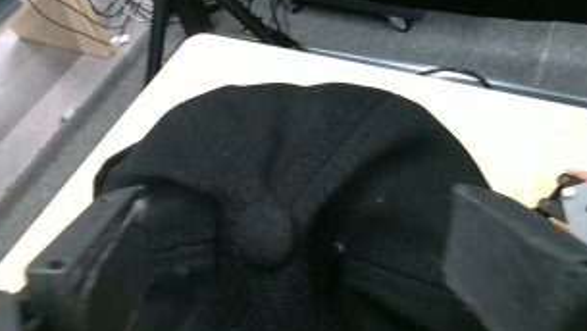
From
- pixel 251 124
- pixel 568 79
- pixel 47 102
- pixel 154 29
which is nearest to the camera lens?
pixel 251 124

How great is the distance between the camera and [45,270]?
0.062m

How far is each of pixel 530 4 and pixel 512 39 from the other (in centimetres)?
14.5

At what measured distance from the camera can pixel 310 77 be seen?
50.9 centimetres

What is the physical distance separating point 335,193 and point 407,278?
3.5 cm

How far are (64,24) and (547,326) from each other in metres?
1.735

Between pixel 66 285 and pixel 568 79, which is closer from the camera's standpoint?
pixel 66 285

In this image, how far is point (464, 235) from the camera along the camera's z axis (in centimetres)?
9.2

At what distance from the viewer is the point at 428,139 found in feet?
0.475

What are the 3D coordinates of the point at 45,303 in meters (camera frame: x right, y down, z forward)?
(-0.039, 0.022, 0.062)

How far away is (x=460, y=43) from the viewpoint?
1.349m

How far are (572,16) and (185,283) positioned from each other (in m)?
1.377

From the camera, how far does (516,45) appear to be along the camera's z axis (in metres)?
1.310

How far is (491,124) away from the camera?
0.435m

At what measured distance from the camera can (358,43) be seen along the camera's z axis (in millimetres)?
1423

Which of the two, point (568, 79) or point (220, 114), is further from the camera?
point (568, 79)

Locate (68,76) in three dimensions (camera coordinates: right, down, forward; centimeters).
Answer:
(-87.5, -34.9, 156.3)

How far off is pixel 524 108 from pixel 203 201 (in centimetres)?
41.0

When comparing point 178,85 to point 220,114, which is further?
point 178,85

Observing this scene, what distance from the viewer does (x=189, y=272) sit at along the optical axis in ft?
0.390

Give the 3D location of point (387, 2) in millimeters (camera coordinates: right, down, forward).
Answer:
(291, -509, 1368)

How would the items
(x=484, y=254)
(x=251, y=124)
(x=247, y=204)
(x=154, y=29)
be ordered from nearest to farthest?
1. (x=484, y=254)
2. (x=247, y=204)
3. (x=251, y=124)
4. (x=154, y=29)

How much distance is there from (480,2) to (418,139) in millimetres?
1276
